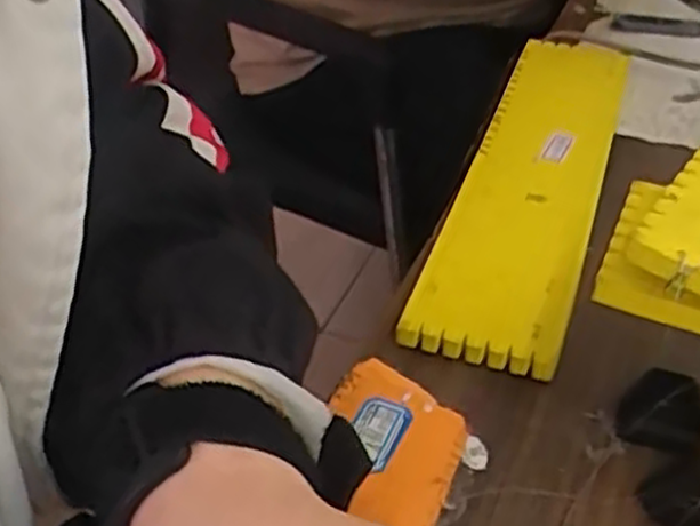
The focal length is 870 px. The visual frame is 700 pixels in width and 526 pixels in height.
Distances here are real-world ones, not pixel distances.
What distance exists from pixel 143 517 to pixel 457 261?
29.8 cm

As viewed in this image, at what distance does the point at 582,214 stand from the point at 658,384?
0.451 ft

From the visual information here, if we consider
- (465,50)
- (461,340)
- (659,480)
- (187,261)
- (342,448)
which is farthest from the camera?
(465,50)

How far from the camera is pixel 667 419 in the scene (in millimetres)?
382

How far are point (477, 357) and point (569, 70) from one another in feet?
1.03

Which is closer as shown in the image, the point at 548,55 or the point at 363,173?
the point at 548,55

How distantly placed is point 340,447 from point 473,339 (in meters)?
0.19

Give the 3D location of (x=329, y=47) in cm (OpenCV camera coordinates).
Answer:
(-1.8, -19.4, 78.5)

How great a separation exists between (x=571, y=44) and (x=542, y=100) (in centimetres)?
10.6

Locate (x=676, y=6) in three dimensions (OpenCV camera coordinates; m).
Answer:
(0.288, -0.226, 0.754)

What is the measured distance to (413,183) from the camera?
96.9 cm

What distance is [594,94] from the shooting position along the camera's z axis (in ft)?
2.06

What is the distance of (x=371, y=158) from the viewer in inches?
33.97

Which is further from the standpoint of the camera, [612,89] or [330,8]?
[330,8]

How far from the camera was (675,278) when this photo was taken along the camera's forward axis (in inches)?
12.90

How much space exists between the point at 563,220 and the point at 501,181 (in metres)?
0.05

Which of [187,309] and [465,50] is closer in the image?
[187,309]

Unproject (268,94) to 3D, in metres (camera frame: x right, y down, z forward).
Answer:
(-0.086, -0.180, 0.933)

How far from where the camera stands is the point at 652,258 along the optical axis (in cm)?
33.4

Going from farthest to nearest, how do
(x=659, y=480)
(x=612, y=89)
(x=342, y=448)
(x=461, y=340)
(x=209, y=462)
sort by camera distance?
(x=612, y=89) → (x=461, y=340) → (x=659, y=480) → (x=342, y=448) → (x=209, y=462)

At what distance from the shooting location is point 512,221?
1.646ft

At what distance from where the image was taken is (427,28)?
34.60 inches

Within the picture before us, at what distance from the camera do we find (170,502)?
0.20 metres
